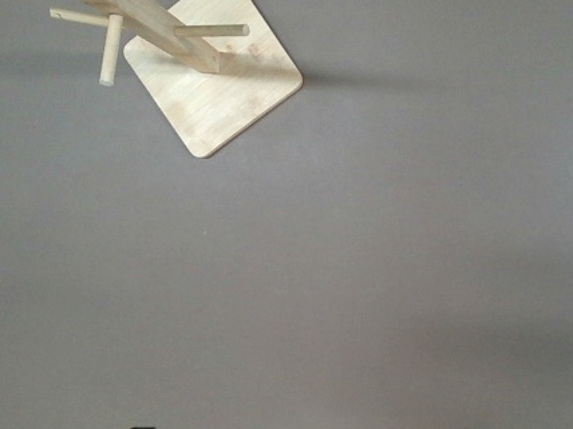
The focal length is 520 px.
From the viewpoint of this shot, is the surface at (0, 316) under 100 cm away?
yes

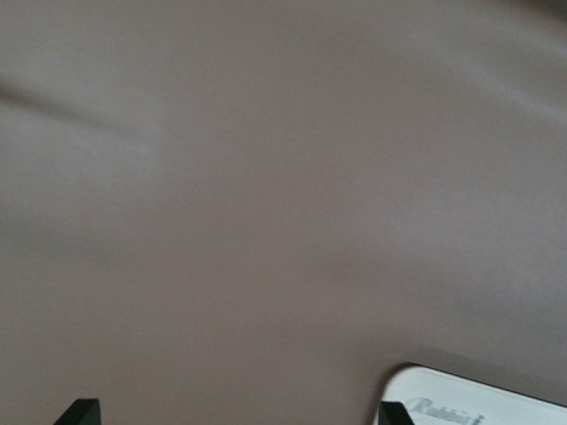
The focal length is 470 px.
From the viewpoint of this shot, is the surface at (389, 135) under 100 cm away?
yes

